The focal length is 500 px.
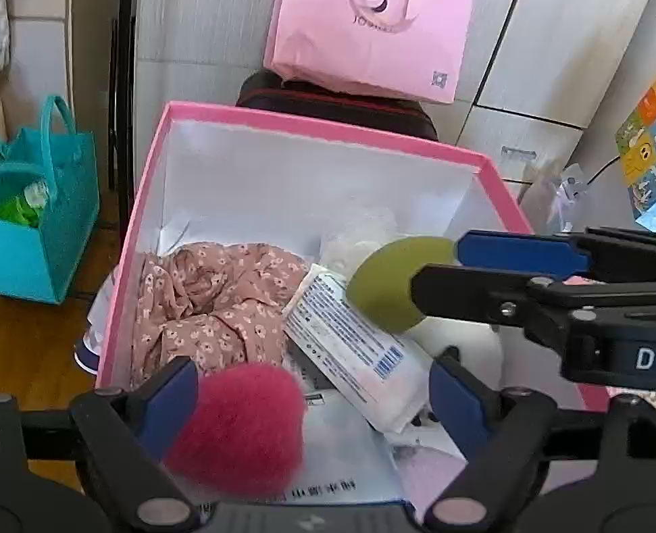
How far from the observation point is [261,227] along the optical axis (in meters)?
0.331

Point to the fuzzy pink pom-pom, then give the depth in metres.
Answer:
(238, 428), 0.192 metres

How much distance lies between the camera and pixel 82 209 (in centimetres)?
88.3

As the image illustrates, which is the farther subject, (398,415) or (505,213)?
(505,213)

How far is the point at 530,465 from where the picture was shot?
75 millimetres

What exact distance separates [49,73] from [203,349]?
1001 millimetres

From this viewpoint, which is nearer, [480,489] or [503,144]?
[480,489]

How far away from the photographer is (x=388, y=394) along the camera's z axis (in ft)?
0.762

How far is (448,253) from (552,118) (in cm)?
101.2

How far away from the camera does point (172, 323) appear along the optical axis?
0.224 metres

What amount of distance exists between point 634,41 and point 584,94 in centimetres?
19.0

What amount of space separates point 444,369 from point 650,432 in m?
0.060

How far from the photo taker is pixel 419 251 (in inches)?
9.68

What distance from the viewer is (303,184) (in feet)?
1.015

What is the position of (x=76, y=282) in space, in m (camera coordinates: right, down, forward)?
(-0.569, 0.039, 1.040)

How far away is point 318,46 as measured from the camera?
0.737m

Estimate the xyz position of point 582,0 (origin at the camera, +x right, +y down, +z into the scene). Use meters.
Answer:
(0.539, -0.548, 0.849)

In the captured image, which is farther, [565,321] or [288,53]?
[288,53]

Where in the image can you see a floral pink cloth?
[207, 304]

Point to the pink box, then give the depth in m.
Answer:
(303,128), 0.283 m
